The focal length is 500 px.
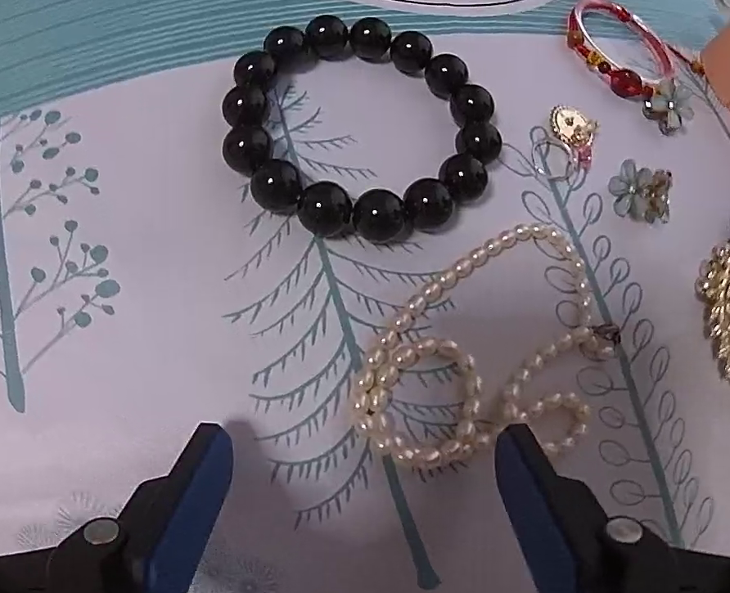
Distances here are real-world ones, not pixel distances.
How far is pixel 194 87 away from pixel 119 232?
58mm

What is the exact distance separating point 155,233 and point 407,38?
0.351ft

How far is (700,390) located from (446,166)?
12.4cm

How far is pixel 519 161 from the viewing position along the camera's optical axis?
166 mm

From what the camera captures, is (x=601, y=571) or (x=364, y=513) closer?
(x=601, y=571)

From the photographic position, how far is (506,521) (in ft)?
0.429

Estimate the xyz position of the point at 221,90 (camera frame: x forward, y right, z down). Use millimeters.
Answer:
(156, -49, -70)

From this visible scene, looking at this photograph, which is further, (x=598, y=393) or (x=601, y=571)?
(x=598, y=393)

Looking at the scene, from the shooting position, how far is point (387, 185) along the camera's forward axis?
15.5cm

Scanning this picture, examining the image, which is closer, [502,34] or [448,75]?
[448,75]

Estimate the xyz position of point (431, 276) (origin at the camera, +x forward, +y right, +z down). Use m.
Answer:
(0.148, 0.020, -0.006)

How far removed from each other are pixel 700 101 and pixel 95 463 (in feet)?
0.970

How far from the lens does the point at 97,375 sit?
0.125 metres

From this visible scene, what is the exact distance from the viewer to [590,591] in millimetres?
62

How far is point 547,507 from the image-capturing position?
82mm

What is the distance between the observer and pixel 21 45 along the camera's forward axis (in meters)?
0.151

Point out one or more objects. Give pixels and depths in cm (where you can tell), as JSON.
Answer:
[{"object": "long pearl necklace", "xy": [461, 352]}, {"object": "tree-print tablecloth", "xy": [51, 352], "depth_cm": 12.4}, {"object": "black bead bracelet", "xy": [362, 140]}]

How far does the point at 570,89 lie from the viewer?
0.182 m
